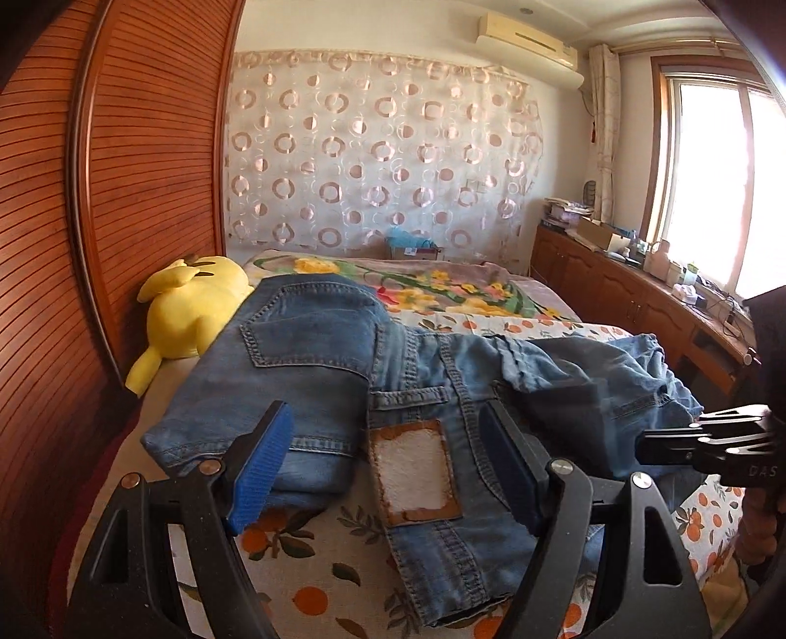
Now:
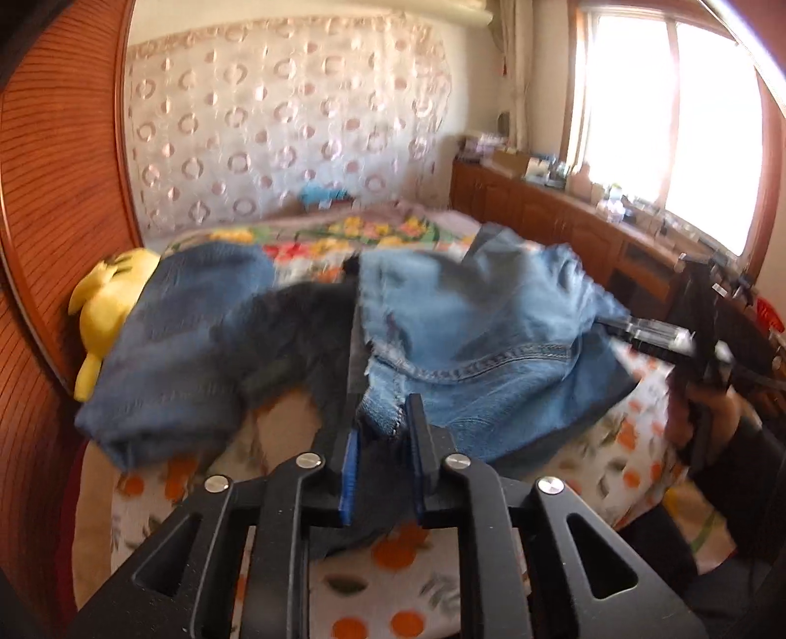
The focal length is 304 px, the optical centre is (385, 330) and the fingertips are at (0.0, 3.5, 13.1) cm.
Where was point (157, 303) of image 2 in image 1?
[262, 327]
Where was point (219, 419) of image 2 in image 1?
[334, 480]
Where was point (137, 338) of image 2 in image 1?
[235, 361]
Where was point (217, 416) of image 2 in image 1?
[332, 478]
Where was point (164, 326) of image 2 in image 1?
[272, 357]
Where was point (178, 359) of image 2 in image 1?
[291, 400]
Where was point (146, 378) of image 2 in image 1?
[249, 413]
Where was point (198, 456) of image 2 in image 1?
[290, 513]
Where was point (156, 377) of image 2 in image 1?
[263, 416]
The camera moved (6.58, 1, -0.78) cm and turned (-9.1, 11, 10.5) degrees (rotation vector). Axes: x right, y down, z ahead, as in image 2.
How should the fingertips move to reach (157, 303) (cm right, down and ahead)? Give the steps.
Same point in image 1: (262, 327)
Lens distortion: too large to triangulate
Depth by eye ≈ 24.3 cm
Right of the camera ≈ -23.0 cm
Down from the camera ≈ -2.7 cm
Offset = (right, down, depth) - fingertips = (-23.0, -2.7, 24.3) - (0.0, 3.5, 13.1) = (-23.0, -6.2, 11.2) cm
If I closed now, would that point be between the fingertips? no
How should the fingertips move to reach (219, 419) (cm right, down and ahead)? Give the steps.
Same point in image 1: (334, 480)
Lens distortion: too large to triangulate
Depth by eye ≈ 18.1 cm
Right of the camera ≈ -11.5 cm
Down from the camera ≈ 6.1 cm
Offset = (right, down, depth) - fingertips = (-11.5, 6.1, 18.1) - (0.0, 3.5, 13.1) = (-11.5, 2.6, 5.0) cm
If I closed now, would that point be between the fingertips? no
